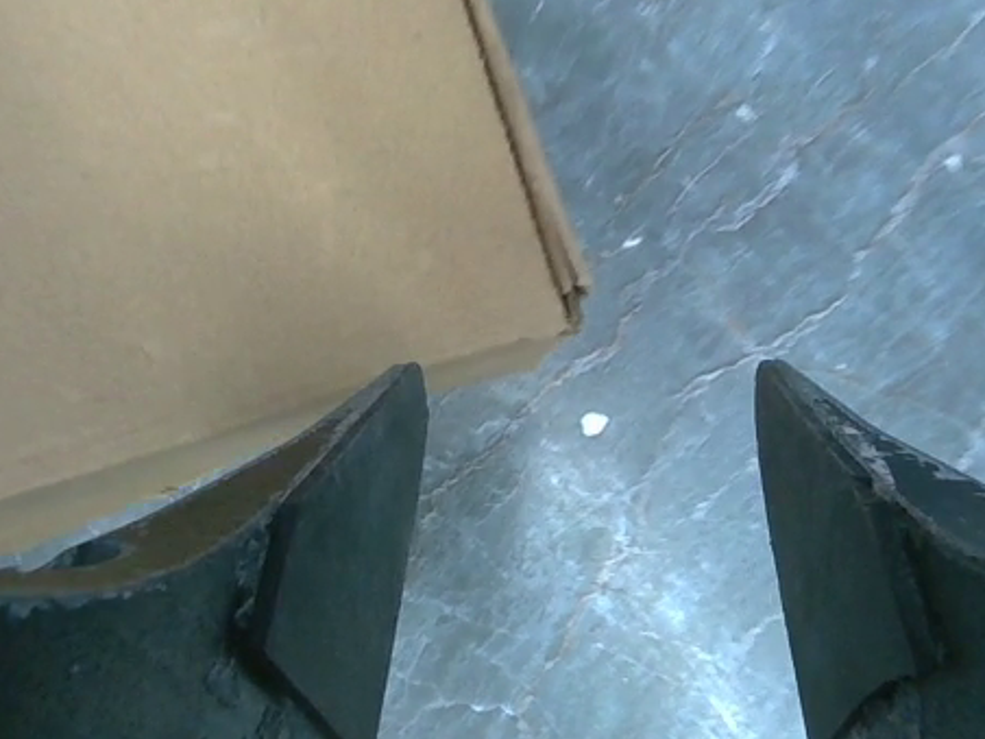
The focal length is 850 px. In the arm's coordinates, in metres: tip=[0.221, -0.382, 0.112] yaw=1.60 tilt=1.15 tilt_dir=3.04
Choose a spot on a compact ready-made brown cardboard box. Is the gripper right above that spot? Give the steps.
Compact ready-made brown cardboard box: at (214, 168)
Going straight down, the gripper lands at: (491, 426)
Gap right in the picture ≈ -0.067 m
Gap up in the picture ≈ 0.044 m
Picture right, in the arm's axes = (cos(yaw), sin(yaw)) = (cos(1.60), sin(1.60)) = (-0.029, 1.000)
Picture up, in the arm's axes = (-sin(yaw), cos(yaw)) = (-1.000, -0.029)
Move = gap right × picture right + gap up × picture up = -0.067 × (-0.029, 1.000) + 0.044 × (-1.000, -0.029) = (-0.042, -0.068) m
Target = tip + move = (0.221, -0.382) + (-0.042, -0.068) = (0.179, -0.450) m
Distance to move = √((-0.042)² + (-0.068)²) = 0.080 m
Lined up (within 0.02 m)? 0.080 ≥ 0.02, so no
